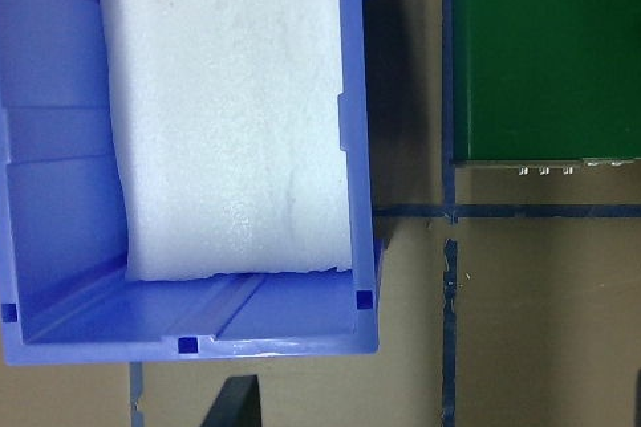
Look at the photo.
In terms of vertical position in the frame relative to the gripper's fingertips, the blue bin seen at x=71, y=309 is further up.
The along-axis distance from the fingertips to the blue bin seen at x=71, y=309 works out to 20.3 centimeters.
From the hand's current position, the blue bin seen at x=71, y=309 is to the left.
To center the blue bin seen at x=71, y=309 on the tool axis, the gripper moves 20.9 centimeters left and 5.2 centimeters down.
